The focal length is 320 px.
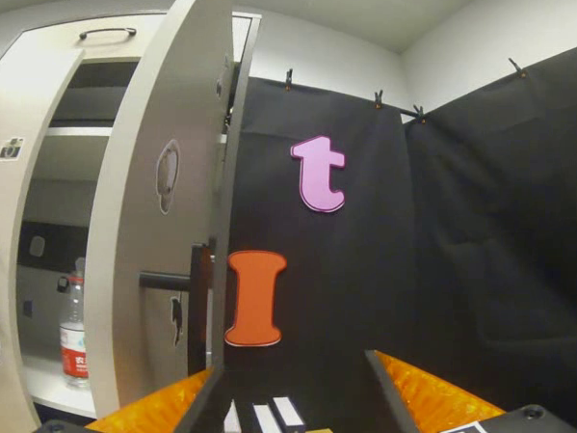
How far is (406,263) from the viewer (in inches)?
38.10

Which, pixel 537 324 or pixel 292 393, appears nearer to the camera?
pixel 537 324

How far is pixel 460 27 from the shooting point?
1375mm

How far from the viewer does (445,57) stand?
1.50 metres

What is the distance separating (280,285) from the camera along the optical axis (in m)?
0.86

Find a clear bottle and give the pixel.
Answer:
[73,341]

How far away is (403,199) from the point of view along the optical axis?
1.02 meters

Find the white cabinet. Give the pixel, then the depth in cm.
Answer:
[63, 167], 50.1 cm

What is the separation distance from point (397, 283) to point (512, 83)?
2.931 feet

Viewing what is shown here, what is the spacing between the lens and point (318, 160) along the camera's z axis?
985mm

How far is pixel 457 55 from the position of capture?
1411 mm

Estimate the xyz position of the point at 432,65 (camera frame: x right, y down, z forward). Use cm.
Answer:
(91.9, -111.4, 160.6)

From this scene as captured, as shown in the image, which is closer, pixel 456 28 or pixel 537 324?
pixel 537 324

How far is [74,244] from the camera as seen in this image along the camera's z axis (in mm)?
576

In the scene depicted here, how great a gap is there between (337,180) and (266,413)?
0.79 metres

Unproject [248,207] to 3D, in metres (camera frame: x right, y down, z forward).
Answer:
(-0.118, -0.029, 0.893)

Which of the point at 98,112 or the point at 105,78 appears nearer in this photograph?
the point at 105,78

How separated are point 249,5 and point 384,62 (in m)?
1.04

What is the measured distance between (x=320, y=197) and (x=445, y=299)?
1.813ft
